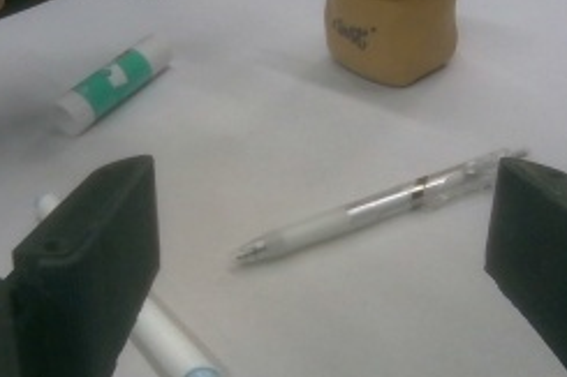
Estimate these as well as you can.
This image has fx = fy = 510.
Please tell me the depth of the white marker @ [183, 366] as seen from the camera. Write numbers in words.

eighteen centimetres

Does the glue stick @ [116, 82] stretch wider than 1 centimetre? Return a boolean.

true

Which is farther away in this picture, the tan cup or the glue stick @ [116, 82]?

the glue stick

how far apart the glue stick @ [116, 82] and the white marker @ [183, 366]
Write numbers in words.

twenty-one centimetres

